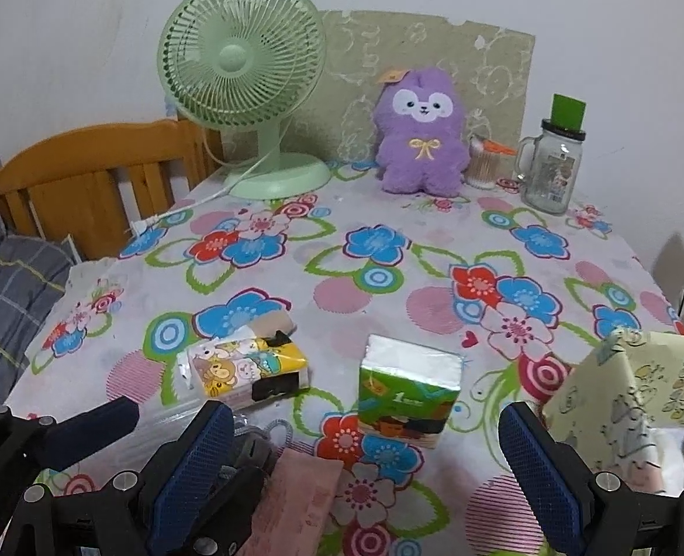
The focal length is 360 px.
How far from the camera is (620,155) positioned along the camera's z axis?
0.53 metres

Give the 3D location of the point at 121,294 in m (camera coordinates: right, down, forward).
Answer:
(-0.244, 0.013, 0.343)

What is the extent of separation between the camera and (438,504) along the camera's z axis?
177 millimetres

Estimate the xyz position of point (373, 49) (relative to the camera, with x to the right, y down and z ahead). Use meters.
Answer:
(0.047, -0.396, 0.531)

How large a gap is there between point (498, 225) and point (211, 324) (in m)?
0.38

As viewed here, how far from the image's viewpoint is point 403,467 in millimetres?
200

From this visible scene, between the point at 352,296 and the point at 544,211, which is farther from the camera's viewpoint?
the point at 544,211

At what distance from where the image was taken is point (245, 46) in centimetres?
35.2

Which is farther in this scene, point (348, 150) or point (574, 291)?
point (348, 150)

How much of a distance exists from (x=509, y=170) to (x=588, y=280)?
0.26 m

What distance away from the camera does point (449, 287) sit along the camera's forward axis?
34.5 centimetres

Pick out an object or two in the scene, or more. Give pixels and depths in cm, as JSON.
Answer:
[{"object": "green tissue pack", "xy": [409, 392], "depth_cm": 17.5}, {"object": "purple plush", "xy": [420, 135], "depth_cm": 49.0}]

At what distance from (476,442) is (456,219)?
0.32 meters

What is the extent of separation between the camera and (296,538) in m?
0.15

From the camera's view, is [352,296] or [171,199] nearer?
[352,296]

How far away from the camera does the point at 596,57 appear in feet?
1.44

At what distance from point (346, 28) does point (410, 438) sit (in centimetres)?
61.5

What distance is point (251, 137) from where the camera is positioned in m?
0.66
